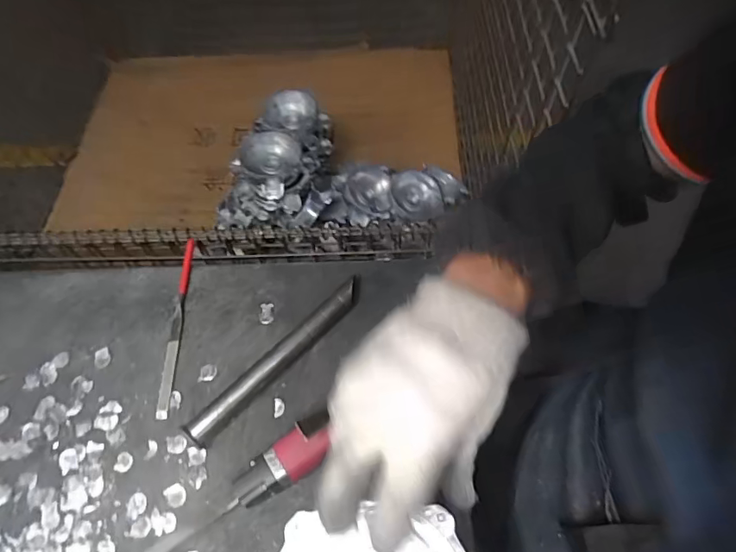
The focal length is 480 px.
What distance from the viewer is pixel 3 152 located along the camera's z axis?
4.580 feet

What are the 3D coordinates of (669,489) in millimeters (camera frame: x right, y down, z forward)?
(193, 137, 309)

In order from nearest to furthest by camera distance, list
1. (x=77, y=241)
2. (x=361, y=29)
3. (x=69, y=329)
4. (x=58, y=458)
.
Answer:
(x=58, y=458) → (x=69, y=329) → (x=77, y=241) → (x=361, y=29)

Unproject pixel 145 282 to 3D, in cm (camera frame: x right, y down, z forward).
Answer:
(-22.0, 0.6, 47.6)

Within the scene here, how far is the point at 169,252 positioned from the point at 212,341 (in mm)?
529

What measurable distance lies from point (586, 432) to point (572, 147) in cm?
24.1

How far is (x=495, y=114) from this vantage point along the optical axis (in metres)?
1.036

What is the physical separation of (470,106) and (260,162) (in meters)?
0.583

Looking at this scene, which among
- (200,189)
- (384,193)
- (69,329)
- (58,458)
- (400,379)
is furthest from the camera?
(200,189)

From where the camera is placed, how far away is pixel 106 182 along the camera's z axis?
1.513 metres

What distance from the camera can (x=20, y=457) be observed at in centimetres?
40.1

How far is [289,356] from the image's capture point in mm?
418

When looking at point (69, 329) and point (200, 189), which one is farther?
point (200, 189)

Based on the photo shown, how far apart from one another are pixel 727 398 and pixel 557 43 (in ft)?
1.761

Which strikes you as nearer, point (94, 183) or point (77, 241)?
point (77, 241)

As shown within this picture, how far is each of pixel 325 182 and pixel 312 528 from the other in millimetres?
1081

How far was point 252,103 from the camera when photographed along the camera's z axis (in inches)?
66.14

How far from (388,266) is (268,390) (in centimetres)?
15.8

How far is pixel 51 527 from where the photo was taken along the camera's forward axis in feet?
1.222

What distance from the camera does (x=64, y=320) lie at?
18.11 inches

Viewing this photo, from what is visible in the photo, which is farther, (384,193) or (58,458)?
(384,193)

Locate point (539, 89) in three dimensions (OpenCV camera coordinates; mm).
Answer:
(258, -280, 723)

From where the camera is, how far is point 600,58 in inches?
22.38
